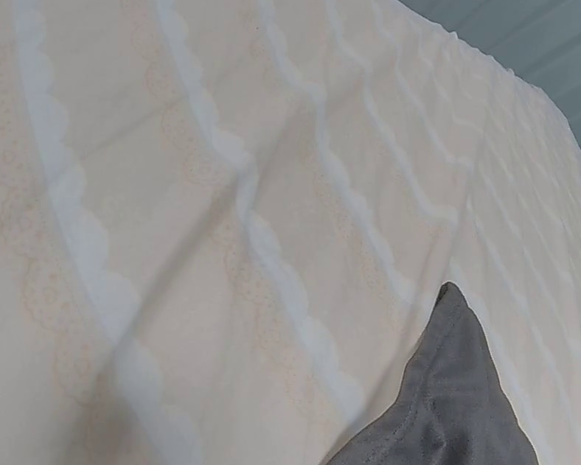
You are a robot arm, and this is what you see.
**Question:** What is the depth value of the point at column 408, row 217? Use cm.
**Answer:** 25 centimeters.

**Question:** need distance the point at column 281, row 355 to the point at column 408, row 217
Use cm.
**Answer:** 14 centimeters.

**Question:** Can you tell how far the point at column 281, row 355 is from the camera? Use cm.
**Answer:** 16 centimeters.

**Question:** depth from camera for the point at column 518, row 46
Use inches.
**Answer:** 52 inches.

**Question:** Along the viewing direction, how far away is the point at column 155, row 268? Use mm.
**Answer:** 148 millimeters.

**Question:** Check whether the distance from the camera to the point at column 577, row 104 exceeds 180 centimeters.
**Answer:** No.

